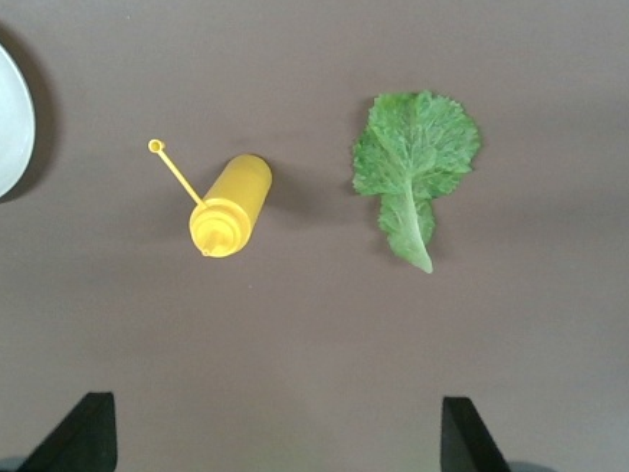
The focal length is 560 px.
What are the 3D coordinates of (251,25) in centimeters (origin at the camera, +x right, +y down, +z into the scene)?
(-5.8, -19.3, 50.0)

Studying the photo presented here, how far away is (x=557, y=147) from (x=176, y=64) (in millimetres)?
372

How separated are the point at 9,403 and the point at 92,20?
18.45 inches

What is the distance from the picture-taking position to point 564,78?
1.647ft

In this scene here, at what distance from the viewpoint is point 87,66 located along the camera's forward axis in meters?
0.523

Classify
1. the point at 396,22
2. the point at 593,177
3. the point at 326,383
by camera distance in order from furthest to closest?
1. the point at 326,383
2. the point at 593,177
3. the point at 396,22

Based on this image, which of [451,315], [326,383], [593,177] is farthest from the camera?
[326,383]

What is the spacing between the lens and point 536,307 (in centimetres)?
59.4

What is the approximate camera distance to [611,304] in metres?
0.587

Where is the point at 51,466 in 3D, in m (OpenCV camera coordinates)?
(-0.055, 0.048, 0.118)

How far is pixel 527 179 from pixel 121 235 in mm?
419

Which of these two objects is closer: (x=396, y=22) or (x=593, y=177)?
(x=396, y=22)

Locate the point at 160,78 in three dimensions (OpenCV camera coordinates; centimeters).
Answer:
(-14.7, -15.0, 52.4)

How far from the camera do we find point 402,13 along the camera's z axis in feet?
1.604

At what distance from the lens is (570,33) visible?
487 mm

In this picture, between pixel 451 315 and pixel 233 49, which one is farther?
pixel 451 315

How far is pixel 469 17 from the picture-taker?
1.597ft

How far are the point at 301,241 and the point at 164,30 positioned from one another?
24.3 centimetres

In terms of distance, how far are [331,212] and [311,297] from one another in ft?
0.327

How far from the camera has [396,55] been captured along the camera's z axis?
1.652ft

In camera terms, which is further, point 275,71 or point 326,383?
point 326,383

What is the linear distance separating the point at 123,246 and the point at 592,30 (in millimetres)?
505

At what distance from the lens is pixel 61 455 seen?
0.122 m
